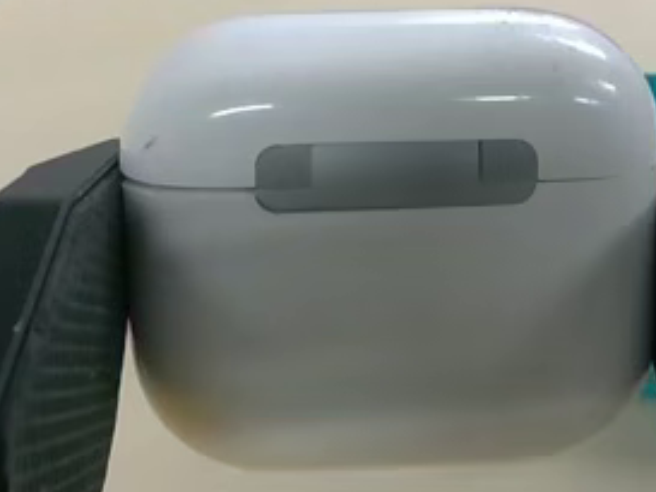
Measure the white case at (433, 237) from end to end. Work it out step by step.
Physical span ≈ 4.9 cm
Edges: (130, 246), (654, 231)
Span in the image = sqrt((654 - 130)^2 + (246 - 231)^2) = 524 px
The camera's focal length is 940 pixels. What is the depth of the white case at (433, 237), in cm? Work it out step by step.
Depth = focal length * physical span / span in the image = 940 * 4.9 / 524 = 8.8 cm
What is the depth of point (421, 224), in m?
0.09
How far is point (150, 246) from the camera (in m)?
0.09
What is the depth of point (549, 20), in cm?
9.1
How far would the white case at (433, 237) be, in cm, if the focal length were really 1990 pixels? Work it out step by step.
Depth = focal length * physical span / span in the image = 1990 * 4.9 / 524 = 18.6 cm
